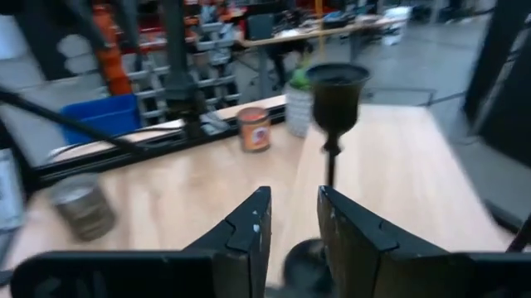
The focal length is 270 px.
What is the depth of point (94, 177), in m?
0.455
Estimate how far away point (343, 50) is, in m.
3.854
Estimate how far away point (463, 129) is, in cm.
232.0
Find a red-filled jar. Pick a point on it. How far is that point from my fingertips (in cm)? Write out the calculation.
Where the fingertips would meet: pixel (292, 196), depth ≈ 10.9 cm
Red-filled jar: pixel (253, 116), depth ≈ 62.8 cm
Ahead = object depth − fingertip depth = 62.8 − 10.9 = 51.9 cm
Right of the fingertips ≈ -4.2 cm
Down from the fingertips ≈ -9.9 cm
Distance = √(ahead² + right² + down²) = √(51.9² + (-4.2)² + (-9.9)²) = 53.0 cm
